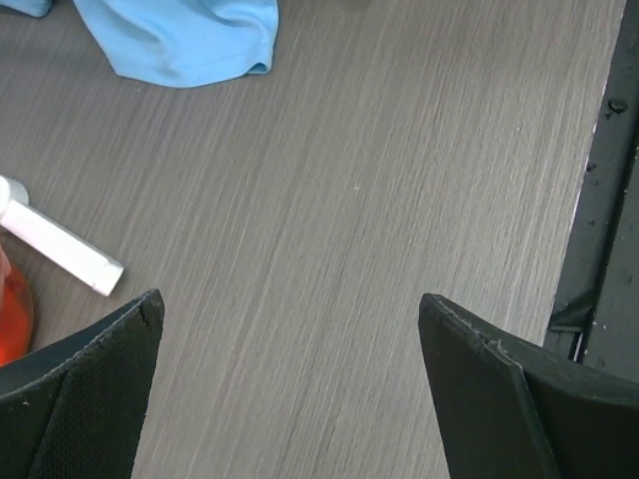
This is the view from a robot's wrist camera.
### How much is the distance from the spot at pixel 446,57 to the grey floor seen at 343,193? Roughly is fine.
16 centimetres

### please estimate depth for the grey floor seen at 343,193
Roughly is fine.
43 centimetres

### Which sits closer to the camera, the spot at pixel 261,452 or the spot at pixel 198,150, in this frame?
The spot at pixel 261,452

### Please compute the straight-line distance between the spot at pixel 198,150 and the spot at pixel 211,349. Roughly is fine.
19 centimetres

